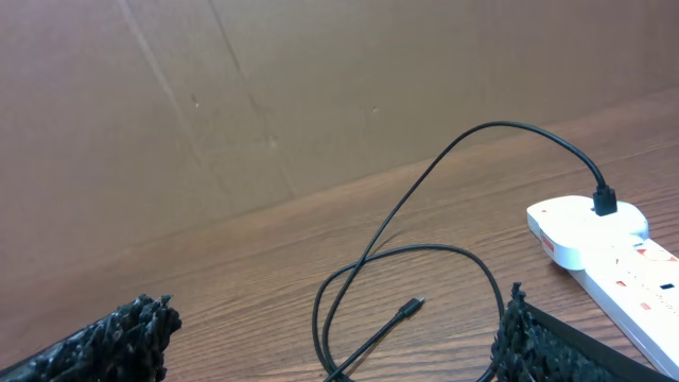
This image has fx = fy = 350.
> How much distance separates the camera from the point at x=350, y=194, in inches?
23.3
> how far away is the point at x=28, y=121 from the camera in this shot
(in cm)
63.7
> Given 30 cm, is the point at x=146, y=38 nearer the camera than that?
No.
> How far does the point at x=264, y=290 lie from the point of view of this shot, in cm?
43.7
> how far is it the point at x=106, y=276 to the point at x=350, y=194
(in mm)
486
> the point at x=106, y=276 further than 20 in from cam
Yes.
